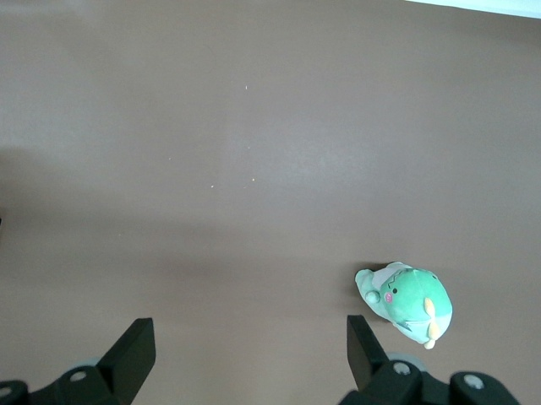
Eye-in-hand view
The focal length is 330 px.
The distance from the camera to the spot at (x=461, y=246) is 26.2 inches.
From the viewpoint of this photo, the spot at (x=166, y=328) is 25.8 inches away.
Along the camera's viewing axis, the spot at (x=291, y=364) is 26.4 inches out.
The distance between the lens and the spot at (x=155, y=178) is 25.0 inches.
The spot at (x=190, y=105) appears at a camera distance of 24.8 inches.
